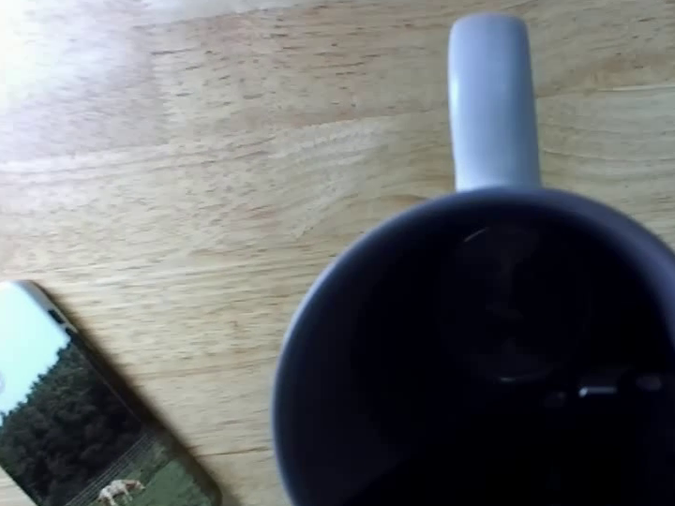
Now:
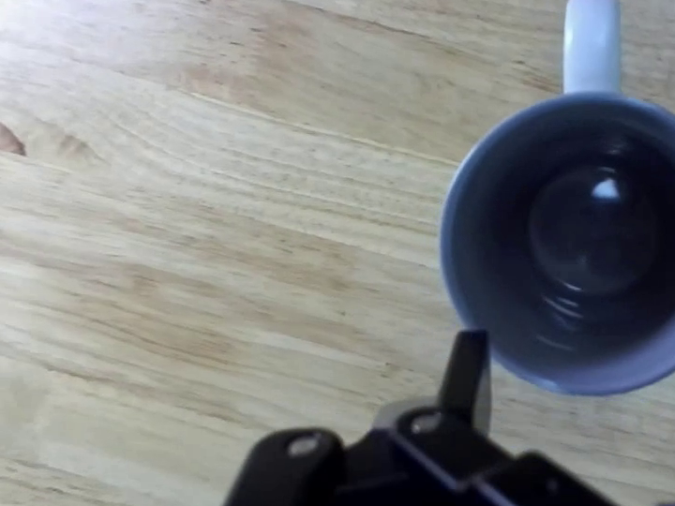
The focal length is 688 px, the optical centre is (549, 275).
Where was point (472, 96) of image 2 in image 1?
out of view
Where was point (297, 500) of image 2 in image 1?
on the gripper
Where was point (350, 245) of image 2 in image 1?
out of view
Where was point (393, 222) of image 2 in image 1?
out of view
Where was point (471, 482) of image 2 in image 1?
on the gripper
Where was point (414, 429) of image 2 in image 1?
on the gripper
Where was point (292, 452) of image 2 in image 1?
on the gripper
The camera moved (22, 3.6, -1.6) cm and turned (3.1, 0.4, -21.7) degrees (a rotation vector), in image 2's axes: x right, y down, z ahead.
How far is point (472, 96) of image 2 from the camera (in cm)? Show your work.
Same point in image 1: out of view, so can't triangulate
Depth by eye: about 31.4 cm
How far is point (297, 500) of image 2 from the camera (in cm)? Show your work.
Same point in image 1: it moves with the camera, so can't triangulate
Depth by eye: about 9.5 cm
